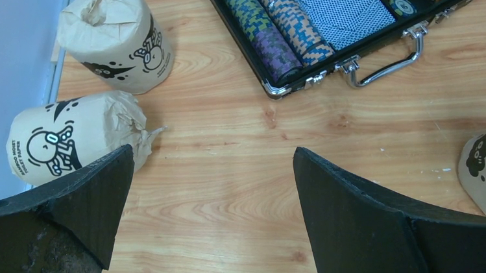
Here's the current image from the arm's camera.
Query: If you kept only the pixel columns with index above width / 2, would the tan paper roll at 66,133 still be visible?
Result: No.
Query: Which edge of the tan paper roll at 66,133, right or left as the camera sees it, should a person grab to hold it at the end nearest the gripper?
Result: Right.
